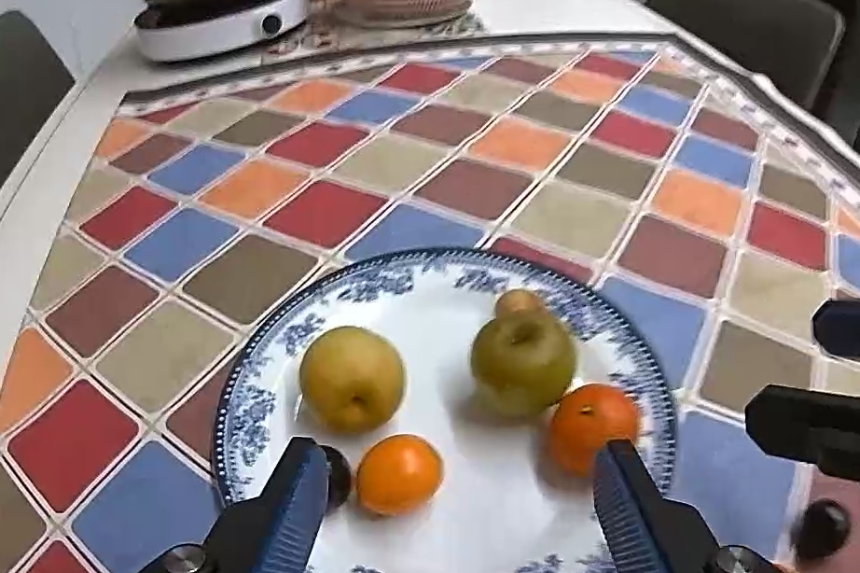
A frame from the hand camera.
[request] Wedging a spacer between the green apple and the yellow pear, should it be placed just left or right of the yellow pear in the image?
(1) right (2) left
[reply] 1
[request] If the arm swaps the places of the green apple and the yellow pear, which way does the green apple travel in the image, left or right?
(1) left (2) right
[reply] 1
